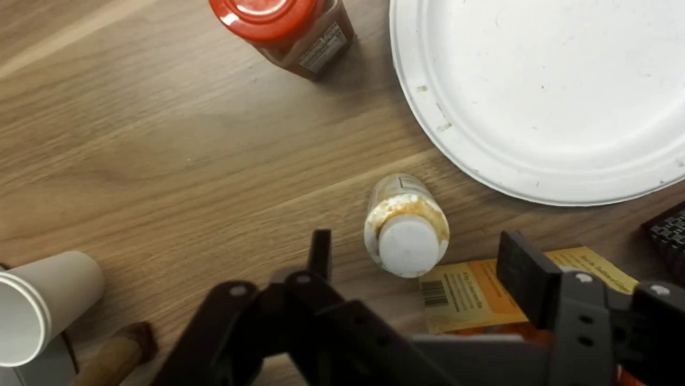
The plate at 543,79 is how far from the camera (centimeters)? 23.8 centimeters.
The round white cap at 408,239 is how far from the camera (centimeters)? 16.7 centimeters.
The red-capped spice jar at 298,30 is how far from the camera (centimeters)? 15.1 centimeters.
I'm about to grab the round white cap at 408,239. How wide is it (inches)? 1.0 inches.
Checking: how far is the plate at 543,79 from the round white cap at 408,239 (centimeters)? 14.6 centimeters.
